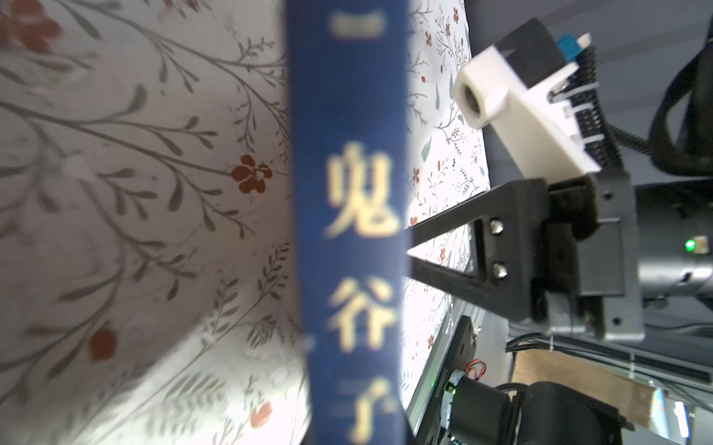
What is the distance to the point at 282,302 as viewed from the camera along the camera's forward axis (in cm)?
13.8

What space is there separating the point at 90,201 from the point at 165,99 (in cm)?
4.3

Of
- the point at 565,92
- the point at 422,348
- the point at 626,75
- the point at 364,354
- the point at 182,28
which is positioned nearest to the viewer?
the point at 364,354

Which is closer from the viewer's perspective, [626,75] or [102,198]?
[102,198]

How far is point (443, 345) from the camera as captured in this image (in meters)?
0.30

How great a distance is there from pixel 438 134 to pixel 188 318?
0.27 metres

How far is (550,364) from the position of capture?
58.8 cm

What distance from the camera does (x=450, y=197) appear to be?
30.8cm

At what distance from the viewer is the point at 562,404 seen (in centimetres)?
23.1

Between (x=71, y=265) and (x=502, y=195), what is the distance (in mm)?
165

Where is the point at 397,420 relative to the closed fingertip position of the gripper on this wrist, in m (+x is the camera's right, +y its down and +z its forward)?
(0.008, -0.014, -0.047)

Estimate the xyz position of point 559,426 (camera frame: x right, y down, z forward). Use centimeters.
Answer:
(17.9, 16.8, 21.9)

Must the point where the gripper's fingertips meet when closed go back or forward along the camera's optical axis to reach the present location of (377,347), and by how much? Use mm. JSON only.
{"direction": "back", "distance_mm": 48}

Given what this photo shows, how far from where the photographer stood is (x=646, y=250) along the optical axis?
102 millimetres

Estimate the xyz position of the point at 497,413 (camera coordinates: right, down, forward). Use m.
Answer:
(0.145, 0.184, 0.257)

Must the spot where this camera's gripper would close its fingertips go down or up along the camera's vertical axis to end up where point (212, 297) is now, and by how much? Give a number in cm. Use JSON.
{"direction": "up", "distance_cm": 1.9}

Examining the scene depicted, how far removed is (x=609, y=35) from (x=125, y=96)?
1.459 feet

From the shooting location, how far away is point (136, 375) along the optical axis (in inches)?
3.62

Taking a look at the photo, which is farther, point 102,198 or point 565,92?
point 565,92

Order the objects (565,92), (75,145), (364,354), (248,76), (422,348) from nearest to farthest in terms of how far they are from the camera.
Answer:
1. (364,354)
2. (75,145)
3. (248,76)
4. (565,92)
5. (422,348)

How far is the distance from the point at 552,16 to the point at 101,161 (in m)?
0.44

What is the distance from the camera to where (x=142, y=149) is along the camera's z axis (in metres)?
0.09

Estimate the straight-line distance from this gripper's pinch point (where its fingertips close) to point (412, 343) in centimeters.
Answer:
17.4

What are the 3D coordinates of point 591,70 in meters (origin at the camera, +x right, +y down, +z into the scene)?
(0.138, -0.084, 0.146)

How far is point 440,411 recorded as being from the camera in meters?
0.28

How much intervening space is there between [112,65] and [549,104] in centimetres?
20.2
